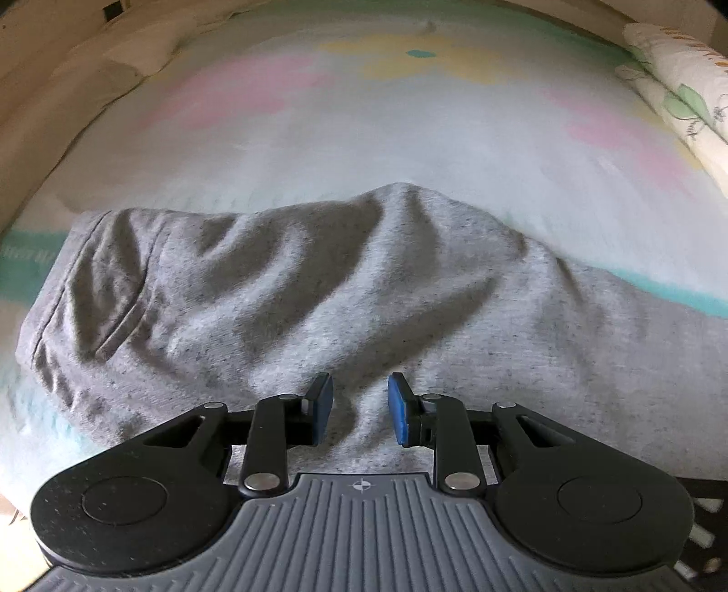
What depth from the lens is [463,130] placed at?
0.362 meters

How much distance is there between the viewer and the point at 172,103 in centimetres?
41.1

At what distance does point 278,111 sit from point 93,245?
0.937 ft

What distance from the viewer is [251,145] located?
339 mm

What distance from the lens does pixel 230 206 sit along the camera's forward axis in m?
0.294

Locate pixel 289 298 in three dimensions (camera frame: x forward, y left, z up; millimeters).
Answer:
(211, 46, 8)

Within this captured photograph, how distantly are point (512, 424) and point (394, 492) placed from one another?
3.9 centimetres

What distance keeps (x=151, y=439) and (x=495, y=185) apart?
1.163ft

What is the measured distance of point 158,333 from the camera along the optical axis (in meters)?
0.199

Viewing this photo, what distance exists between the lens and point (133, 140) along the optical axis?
364 mm

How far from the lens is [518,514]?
51 mm

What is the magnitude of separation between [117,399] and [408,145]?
0.361m

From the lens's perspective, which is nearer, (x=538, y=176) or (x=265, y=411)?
(x=265, y=411)

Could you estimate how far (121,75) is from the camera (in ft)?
1.454

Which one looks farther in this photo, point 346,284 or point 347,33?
point 347,33

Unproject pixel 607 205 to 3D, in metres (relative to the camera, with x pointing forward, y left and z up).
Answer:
(0.322, -0.299, 0.129)

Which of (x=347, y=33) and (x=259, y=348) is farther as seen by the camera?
(x=347, y=33)

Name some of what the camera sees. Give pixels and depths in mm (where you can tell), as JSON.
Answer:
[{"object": "folded flowered blanket", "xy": [678, 91]}, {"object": "pastel bed sheet", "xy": [410, 132], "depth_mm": 353}]
